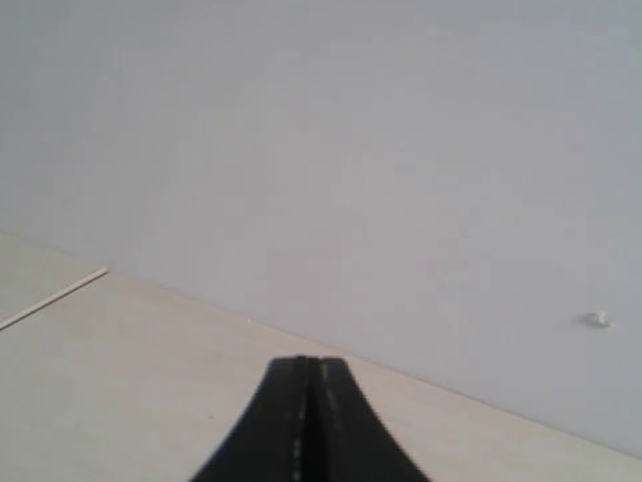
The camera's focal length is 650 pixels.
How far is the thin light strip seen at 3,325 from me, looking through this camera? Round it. ~0.59 meters
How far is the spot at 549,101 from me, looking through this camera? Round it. ~0.58 meters
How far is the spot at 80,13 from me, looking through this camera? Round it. ~0.65 meters
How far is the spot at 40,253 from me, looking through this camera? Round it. ~0.75 meters
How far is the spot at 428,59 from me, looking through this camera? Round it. ~0.59 meters
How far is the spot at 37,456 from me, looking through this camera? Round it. ~0.45 meters
